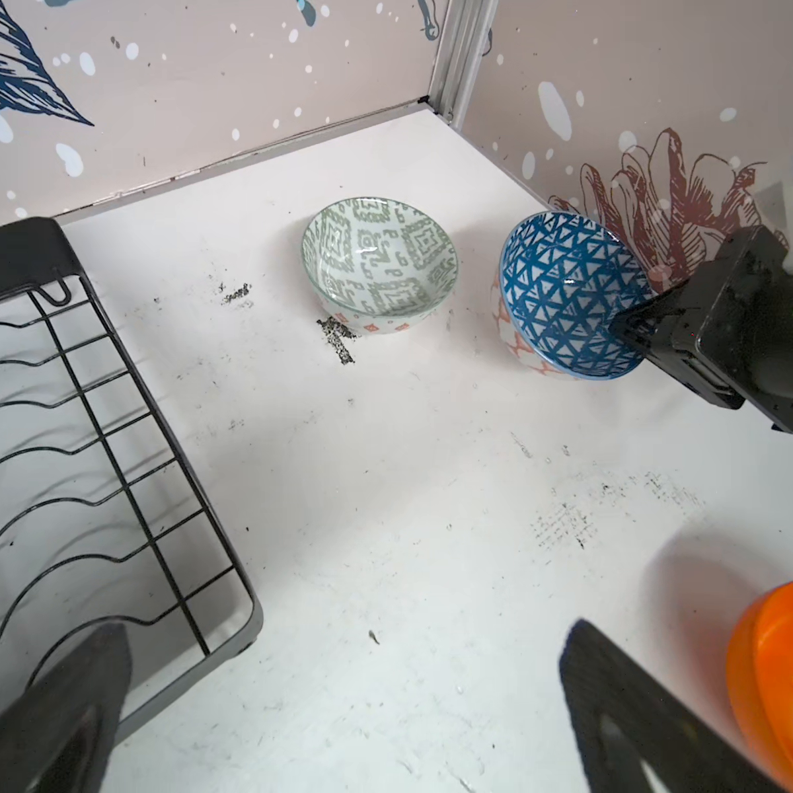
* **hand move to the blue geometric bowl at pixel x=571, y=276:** 18.3 centimetres right, then 0.4 centimetres up, then 28.2 centimetres forward
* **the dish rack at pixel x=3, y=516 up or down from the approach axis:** down
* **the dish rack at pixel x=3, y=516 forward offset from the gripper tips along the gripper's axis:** 14.5 centimetres
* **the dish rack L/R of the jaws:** left
